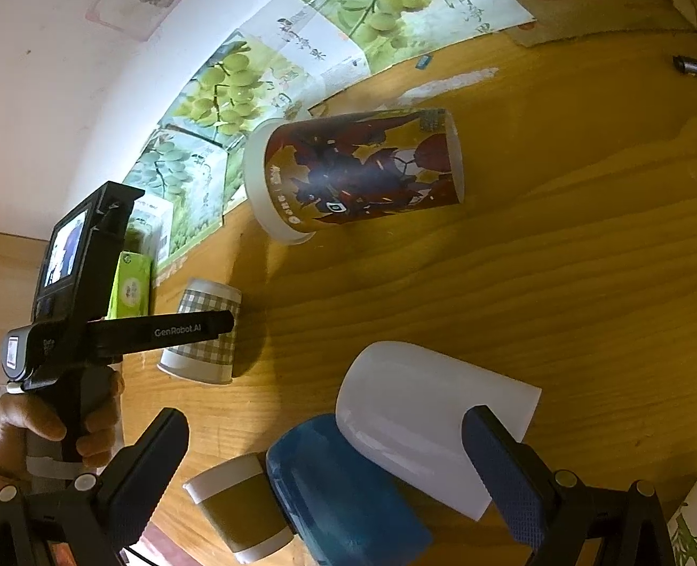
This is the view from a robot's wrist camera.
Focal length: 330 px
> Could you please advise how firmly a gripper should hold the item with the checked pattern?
Gently, to avoid crushing it.
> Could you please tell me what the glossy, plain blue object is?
It is a blue cup lying on its side.
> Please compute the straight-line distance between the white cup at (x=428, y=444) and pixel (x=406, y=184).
about 4.7 inches
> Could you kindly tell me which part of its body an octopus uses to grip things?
An octopus grips things with the suckers on its arms.
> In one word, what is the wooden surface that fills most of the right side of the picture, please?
Table
